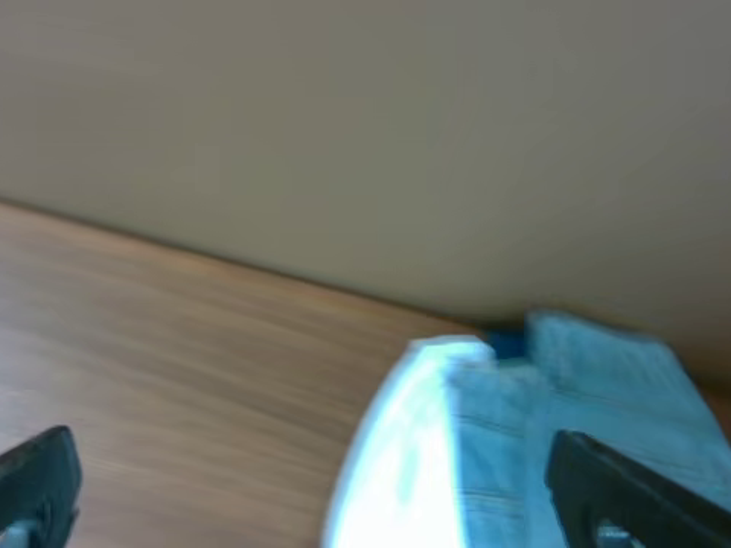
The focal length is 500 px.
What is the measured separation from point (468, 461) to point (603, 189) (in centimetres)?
19.4

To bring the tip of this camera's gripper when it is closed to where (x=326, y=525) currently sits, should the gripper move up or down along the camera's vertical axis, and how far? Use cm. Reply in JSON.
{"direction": "down", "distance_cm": 12.8}

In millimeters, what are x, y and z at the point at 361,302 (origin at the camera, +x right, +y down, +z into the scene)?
(-4, 23, 415)

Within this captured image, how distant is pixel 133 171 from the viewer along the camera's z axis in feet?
1.04

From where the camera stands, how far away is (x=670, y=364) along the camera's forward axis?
0.42 metres

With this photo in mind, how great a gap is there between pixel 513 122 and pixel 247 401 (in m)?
0.25

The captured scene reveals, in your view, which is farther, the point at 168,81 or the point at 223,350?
the point at 223,350

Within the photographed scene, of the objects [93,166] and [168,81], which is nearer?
[168,81]

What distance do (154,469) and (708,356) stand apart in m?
0.43

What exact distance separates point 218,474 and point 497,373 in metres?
0.21

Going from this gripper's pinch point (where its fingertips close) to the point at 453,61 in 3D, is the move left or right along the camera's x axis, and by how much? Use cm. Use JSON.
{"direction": "right", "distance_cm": 4.7}

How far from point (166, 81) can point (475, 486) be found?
1.017 feet

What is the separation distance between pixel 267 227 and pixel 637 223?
9.11 inches

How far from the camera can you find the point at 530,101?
0.23 meters

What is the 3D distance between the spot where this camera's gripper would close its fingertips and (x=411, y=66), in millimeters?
189

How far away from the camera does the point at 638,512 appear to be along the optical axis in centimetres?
7.4

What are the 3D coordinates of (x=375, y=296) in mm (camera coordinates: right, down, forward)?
(7, 18, 409)

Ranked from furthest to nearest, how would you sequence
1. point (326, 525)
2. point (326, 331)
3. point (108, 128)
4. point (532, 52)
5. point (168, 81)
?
point (326, 331) > point (326, 525) > point (108, 128) > point (168, 81) > point (532, 52)

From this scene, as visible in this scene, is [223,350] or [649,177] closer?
[649,177]

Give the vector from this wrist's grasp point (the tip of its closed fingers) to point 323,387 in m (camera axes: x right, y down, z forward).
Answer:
(-0.024, 0.050, 0.273)

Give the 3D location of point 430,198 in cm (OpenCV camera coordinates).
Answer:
(3.8, -4.5, 30.1)

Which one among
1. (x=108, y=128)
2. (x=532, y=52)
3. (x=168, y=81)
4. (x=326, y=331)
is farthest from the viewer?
(x=326, y=331)

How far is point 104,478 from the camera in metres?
0.29

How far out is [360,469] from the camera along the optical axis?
1.117 feet

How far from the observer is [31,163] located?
32.6cm

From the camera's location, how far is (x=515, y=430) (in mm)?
355

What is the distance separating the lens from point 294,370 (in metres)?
0.37
